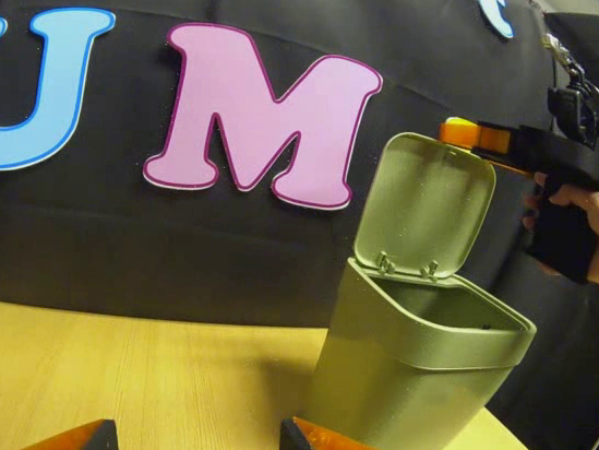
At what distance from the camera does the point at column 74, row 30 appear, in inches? 13.8 inches
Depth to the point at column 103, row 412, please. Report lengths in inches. 13.6 inches
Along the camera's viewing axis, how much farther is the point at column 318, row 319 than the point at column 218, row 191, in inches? 6.2 inches
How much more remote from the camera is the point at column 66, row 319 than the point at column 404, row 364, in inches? 9.5 inches
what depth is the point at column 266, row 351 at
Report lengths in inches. 24.1 inches
